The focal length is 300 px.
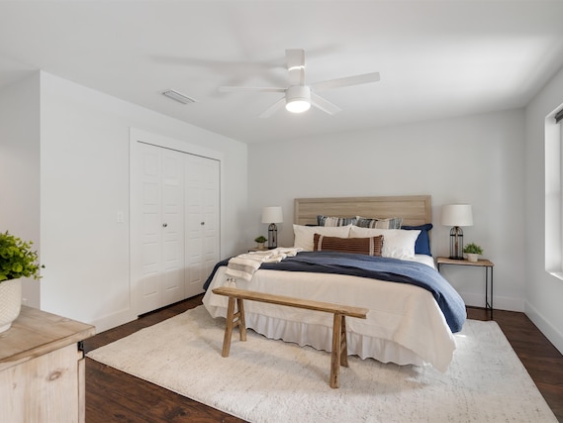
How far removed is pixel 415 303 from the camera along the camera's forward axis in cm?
222

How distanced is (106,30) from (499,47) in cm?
279

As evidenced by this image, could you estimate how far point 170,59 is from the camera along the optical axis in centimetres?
238

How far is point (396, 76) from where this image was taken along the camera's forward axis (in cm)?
272

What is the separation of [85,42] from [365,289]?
109 inches

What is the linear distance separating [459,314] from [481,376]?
430mm

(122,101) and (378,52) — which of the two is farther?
(122,101)

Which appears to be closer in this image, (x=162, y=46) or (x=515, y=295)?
(x=162, y=46)

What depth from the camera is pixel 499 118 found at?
370 centimetres

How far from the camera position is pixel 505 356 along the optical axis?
8.12 feet

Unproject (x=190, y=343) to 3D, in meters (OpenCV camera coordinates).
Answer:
(-0.82, 1.19, 2.69)

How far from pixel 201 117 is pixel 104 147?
3.97 ft

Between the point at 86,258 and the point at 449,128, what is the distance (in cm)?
449

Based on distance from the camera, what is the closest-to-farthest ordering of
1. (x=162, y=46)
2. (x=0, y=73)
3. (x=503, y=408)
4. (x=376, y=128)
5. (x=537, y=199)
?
(x=503, y=408)
(x=162, y=46)
(x=0, y=73)
(x=537, y=199)
(x=376, y=128)

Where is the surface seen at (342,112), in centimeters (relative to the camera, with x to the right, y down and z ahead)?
(74, -120, 366)

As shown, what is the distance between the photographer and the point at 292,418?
1.74 metres

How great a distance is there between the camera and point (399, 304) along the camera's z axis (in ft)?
7.47

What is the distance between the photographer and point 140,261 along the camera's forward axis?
345cm

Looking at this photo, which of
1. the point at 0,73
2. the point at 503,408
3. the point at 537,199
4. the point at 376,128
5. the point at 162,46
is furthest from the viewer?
the point at 376,128

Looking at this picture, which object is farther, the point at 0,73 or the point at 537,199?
the point at 537,199

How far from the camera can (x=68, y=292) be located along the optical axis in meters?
2.74

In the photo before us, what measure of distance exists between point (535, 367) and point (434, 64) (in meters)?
2.49

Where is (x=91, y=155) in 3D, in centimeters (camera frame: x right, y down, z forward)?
(-189, -56, 295)
